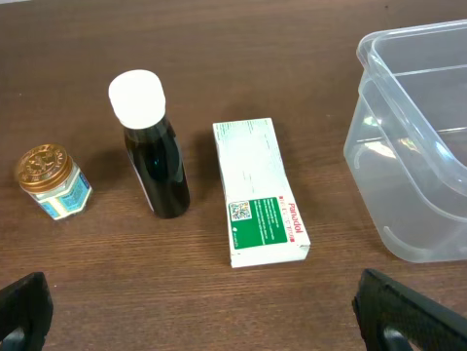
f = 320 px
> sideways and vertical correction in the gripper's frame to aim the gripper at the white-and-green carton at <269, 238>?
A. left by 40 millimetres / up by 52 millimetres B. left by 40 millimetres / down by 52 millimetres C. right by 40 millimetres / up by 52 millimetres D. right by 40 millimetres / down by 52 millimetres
D.
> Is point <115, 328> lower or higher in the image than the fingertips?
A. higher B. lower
B.
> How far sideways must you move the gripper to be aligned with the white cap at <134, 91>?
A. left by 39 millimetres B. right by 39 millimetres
A.
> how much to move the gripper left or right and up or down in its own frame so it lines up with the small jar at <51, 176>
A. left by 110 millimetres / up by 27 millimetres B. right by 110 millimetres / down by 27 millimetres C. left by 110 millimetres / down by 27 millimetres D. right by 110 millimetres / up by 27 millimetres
C.
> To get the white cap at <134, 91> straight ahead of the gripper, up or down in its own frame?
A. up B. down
A.
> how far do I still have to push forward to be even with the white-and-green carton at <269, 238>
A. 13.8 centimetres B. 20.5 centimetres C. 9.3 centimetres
C.
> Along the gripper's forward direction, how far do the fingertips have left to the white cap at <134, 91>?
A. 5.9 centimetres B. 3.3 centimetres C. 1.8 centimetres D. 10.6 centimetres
D.
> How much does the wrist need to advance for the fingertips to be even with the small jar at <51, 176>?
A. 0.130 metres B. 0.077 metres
A.
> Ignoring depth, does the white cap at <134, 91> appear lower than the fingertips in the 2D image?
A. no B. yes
A.
